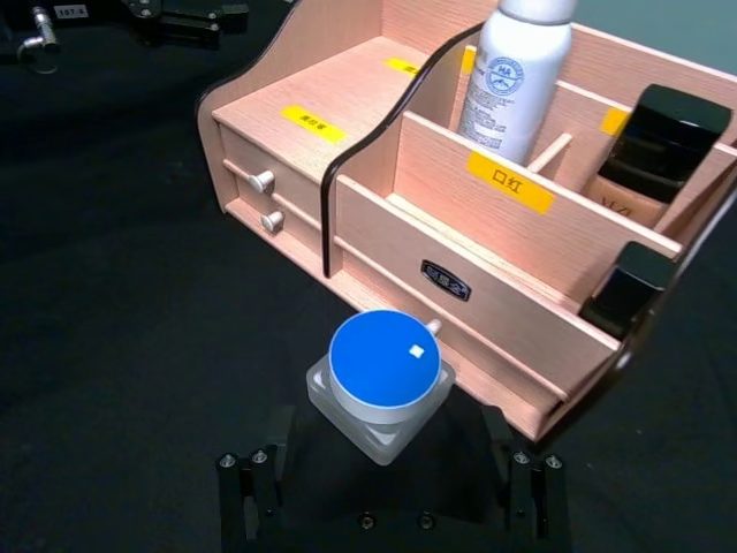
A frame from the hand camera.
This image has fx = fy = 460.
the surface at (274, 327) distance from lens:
29 centimeters
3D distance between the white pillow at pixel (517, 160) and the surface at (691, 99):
No white pillow visible
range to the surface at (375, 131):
26 centimeters
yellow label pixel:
(509, 182)
